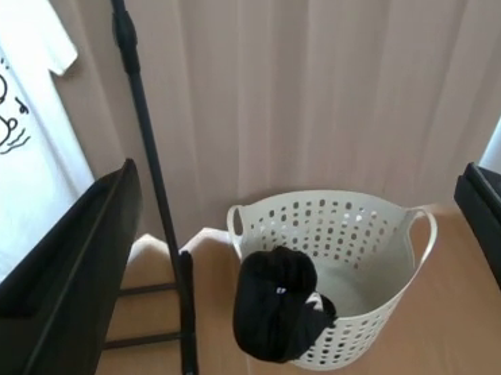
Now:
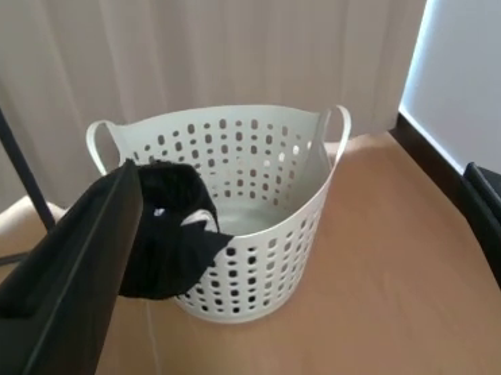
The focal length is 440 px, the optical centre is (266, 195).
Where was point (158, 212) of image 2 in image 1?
[280, 290]
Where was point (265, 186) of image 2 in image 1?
[349, 253]
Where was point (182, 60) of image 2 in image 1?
[292, 143]
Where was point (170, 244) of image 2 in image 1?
[290, 322]
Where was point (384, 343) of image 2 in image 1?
out of view
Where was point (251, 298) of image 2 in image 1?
[337, 356]
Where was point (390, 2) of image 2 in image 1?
[475, 101]
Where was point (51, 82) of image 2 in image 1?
[187, 156]
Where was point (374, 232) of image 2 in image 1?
[438, 299]
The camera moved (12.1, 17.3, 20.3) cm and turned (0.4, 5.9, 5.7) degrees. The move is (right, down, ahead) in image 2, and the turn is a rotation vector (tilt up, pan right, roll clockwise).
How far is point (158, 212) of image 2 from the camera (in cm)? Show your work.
In image 1: (280, 290)
Lens distortion: small
With the camera's turn undone = (280, 290) rotated by (-0.4, -5.9, -5.7) degrees = (244, 294)
Shift in x = 244 − 158 = 86 px
Pixels from centre = 244 − 266 = -22 px
Depth = (focal length × move right − pixels from centre × move ahead) / shift = (440 × 12.1 − (-22) × 20.3) / 86 = (5324 − (-446.6)) / 86 = 5770.6 / 86 = 67.1 cm
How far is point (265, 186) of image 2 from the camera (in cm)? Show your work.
In image 1: (349, 253)
Lens distortion: small
With the camera's turn undone = (349, 253) rotated by (-0.4, -5.9, -5.7) degrees = (308, 249)
Shift in y = 249 − 186 = 63 px
Pixels from centre = 249 − 195 = 54 px
Depth = (focal length × move down − pixels from centre × move ahead) / shift = (440 × 17.3 − 54 × 20.3) / 63 = (7612 − 1096.2) / 63 = 6515.8 / 63 = 103.4 cm
